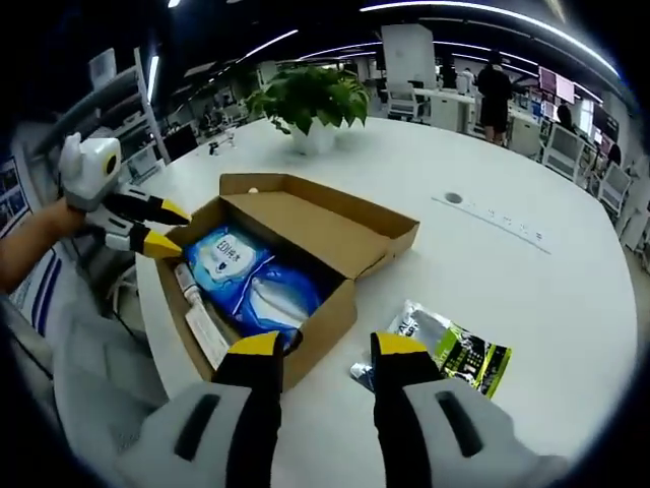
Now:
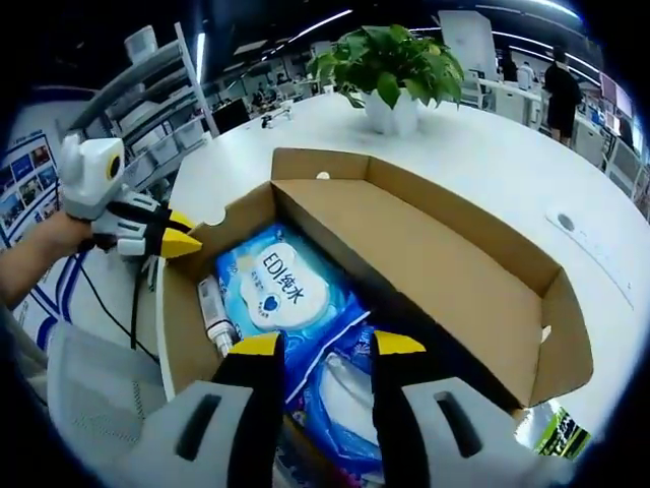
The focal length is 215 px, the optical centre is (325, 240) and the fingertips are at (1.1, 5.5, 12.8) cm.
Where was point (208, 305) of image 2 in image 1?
[183, 278]
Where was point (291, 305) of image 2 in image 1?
[234, 263]
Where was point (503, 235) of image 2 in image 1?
[370, 210]
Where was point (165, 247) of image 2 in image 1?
[147, 247]
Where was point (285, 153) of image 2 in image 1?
[229, 177]
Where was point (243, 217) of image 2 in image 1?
[202, 221]
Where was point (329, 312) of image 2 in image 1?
[253, 261]
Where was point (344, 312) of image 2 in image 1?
[261, 258]
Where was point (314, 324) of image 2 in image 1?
[246, 270]
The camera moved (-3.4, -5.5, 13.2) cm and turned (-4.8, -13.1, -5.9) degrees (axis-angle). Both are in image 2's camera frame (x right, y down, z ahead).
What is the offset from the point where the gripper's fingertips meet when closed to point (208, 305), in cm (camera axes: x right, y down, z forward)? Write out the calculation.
In image 1: (183, 278)
Lens distortion: too large to triangulate
Estimated depth ~ 20.2 cm
Right of the camera ~ -12.8 cm
Down from the camera ~ 7.1 cm
From the fingertips = (right, down, depth) - fingertips = (-12.8, 7.1, 20.2) - (1.1, 5.5, 12.8) = (-13.9, 1.6, 7.4) cm
Between the fingers? no
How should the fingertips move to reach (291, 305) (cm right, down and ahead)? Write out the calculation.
In image 1: (234, 263)
Lens distortion: small
Corrected for the turn = (234, 263) rotated by (4.8, 13.1, 5.9) degrees = (287, 238)
Parallax in y = 238 - 305 = -67 px
Pixels from centre = 238 - 240 = -2 px
Depth = (focal length * move down - pixels from centre * move ahead) / parallax = (215 * (-5.5) - (-2) * 13.2) / (-67) = (-1182.5 - (-26.4)) / (-67) = -1156.1 / (-67) = 17.3 cm
Right of the camera ~ -2.8 cm
Down from the camera ~ 5.4 cm
From the fingertips = (right, down, depth) - fingertips = (-2.8, 5.4, 17.3) - (1.1, 5.5, 12.8) = (-3.9, -0.1, 4.5) cm
Between the fingers? no
